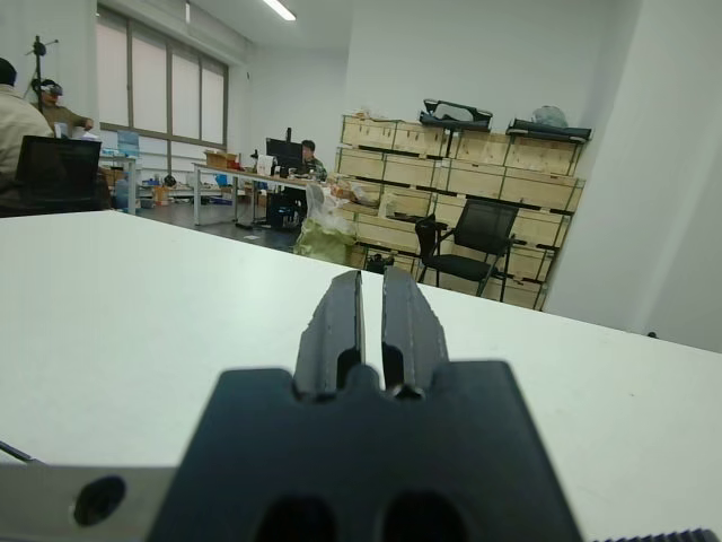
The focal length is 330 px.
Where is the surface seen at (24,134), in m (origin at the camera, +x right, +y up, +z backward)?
(-1.790, 0.796, -1.643)

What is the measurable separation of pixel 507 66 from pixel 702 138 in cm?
151.5

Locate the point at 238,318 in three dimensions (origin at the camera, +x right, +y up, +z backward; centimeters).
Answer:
(-15.5, -3.3, -38.5)

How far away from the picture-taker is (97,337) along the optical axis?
0.307m

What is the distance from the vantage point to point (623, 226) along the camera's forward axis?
2.113 meters

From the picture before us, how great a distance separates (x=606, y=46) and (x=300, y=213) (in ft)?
10.140

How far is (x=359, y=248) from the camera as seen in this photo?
279.4cm

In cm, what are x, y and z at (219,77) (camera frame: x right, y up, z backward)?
(-231.9, 321.1, -502.6)

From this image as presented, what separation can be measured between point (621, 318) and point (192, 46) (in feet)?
19.389

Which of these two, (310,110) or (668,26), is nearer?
(668,26)

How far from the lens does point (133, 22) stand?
152.28 inches

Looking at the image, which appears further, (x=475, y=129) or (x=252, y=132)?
(x=252, y=132)

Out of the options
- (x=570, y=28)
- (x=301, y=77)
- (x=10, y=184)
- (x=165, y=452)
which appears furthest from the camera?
(x=301, y=77)

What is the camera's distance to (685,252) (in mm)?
1979

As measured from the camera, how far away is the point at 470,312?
0.515 metres

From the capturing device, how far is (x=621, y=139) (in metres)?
2.037

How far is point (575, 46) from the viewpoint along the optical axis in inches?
99.59

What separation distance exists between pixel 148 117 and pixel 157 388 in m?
5.428

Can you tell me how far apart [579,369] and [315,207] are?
243.8 cm

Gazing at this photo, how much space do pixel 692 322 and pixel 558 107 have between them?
5.998ft

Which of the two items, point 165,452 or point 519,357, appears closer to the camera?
point 165,452

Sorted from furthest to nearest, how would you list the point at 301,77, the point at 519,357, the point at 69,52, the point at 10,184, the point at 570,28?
the point at 301,77 → the point at 69,52 → the point at 570,28 → the point at 10,184 → the point at 519,357

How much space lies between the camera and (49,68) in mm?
2844
